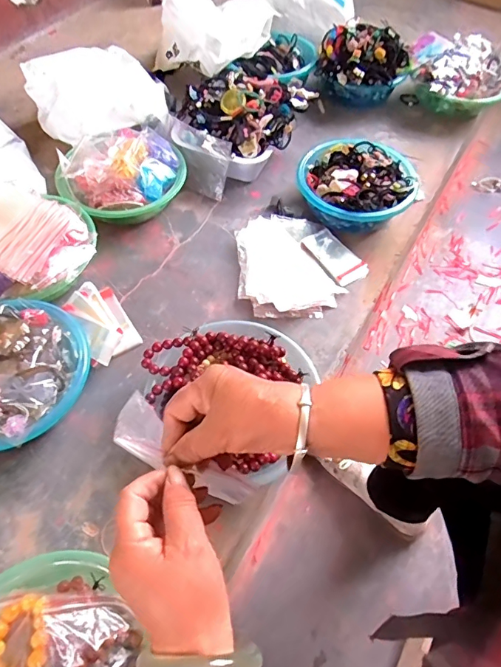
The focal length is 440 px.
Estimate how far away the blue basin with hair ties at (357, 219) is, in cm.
86.3
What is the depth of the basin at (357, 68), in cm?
104.1
